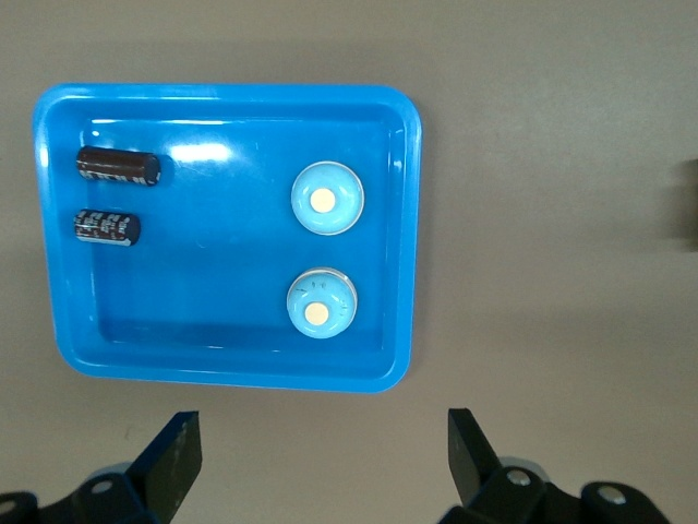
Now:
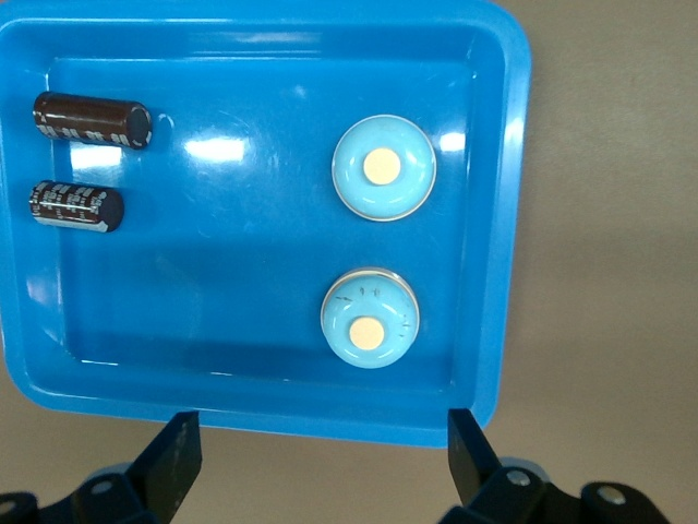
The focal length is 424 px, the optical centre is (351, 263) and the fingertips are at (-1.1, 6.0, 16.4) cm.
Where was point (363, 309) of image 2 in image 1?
[314, 297]
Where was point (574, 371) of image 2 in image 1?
[468, 338]
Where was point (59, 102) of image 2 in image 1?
[95, 154]
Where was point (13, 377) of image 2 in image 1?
[62, 353]
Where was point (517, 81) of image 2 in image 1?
[412, 142]
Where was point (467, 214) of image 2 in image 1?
[387, 228]
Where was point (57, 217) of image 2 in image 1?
[94, 236]
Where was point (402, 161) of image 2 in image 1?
[337, 196]
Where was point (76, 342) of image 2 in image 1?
[106, 327]
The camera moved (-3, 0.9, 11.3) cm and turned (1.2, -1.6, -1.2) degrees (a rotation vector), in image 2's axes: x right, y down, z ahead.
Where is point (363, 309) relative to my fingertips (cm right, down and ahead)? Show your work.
Same point in image 1: (314, 297)
Lens distortion: small
Corrected for the turn = (314, 297) rotated by (-1.2, 1.6, 1.2) degrees = (325, 305)
Disparity in x = 325 - 363 = -38 px
Pixels from centre = 325 - 351 = -26 px
Depth = (focal length * move right - pixels from centre * move ahead) / disparity = (424 * (-3) - (-26) * 11.3) / (-38) = (-1272 - (-293.8)) / (-38) = -978.2 / (-38) = 25.7 cm
Right of the camera = (x - centre x) * depth / focal length = (363 - 351) * 25.7 / 424 = 0.7 cm
Down from the camera = (y - centre y) * depth / focal length = (309 - 263) * 25.7 / 424 = 2.8 cm
Offset = (right, down, depth) - fingertips = (0.7, 2.8, 25.7) - (-1.1, 6.0, 16.4) = (1.8, -3.2, 9.3) cm
Is that point where the fingertips would close? no
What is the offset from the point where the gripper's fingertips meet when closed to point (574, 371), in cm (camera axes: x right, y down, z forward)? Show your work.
Same point in image 1: (468, 338)
Lens distortion: small
Corrected for the turn = (468, 338) rotated by (-1.2, 1.6, 1.2) degrees = (480, 350)
Disparity in x = 480 - 574 = -94 px
Pixels from centre = 480 - 351 = 129 px
Depth = (focal length * move right - pixels from centre * move ahead) / disparity = (424 * (-3) - 129 * 11.3) / (-94) = (-1272 - 1457.7) / (-94) = -2729.7 / (-94) = 29.0 cm
Right of the camera ~ 15.4 cm
Down from the camera ~ 7.5 cm
Offset = (right, down, depth) - fingertips = (15.4, 7.5, 29.0) - (-1.1, 6.0, 16.4) = (16.5, 1.5, 12.6) cm
Is that point where the fingertips would close? no
